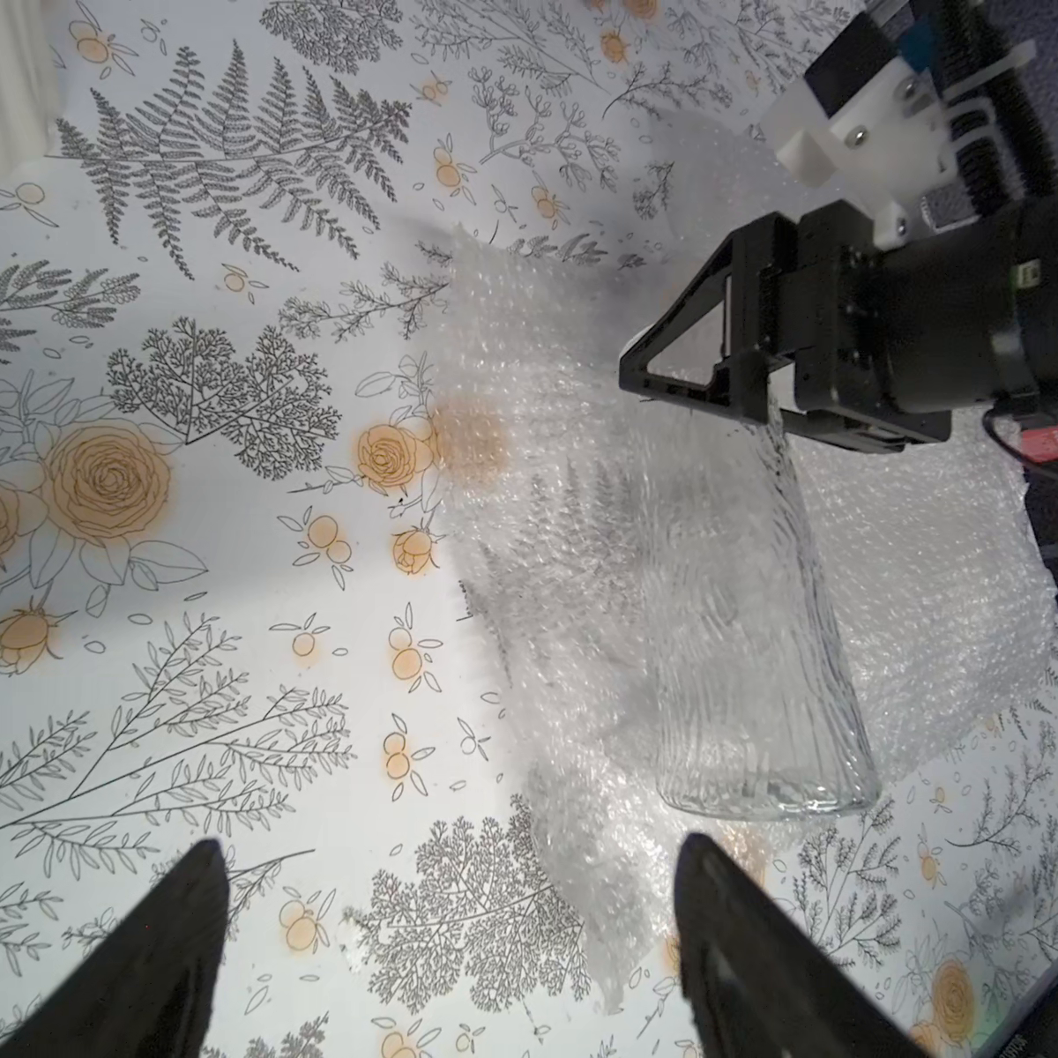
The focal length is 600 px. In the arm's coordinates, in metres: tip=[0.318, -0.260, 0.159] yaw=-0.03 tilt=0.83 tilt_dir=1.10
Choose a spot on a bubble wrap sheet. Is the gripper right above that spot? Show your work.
Bubble wrap sheet: at (938, 582)
Where the gripper would land: (282, 767)
Offset right in the picture ≈ 0.382 m
Offset up in the picture ≈ 0.085 m
Picture right, in the arm's axes = (cos(yaw), sin(yaw)) = (cos(-0.03), sin(-0.03)) = (1.000, -0.030)
Picture up, in the arm's axes = (-sin(yaw), cos(yaw)) = (0.030, 1.000)
Move = offset right · picture right + offset up · picture up = 0.382 · (1.000, -0.030) + 0.085 · (0.030, 1.000) = (0.385, 0.074) m
Goal = tip + move = (0.318, -0.260) + (0.385, 0.074) = (0.703, -0.186) m
Distance to move = √(0.385² + 0.074²) = 0.392 m
Lined up (within 0.02 m)? 0.392 ≥ 0.02, so no
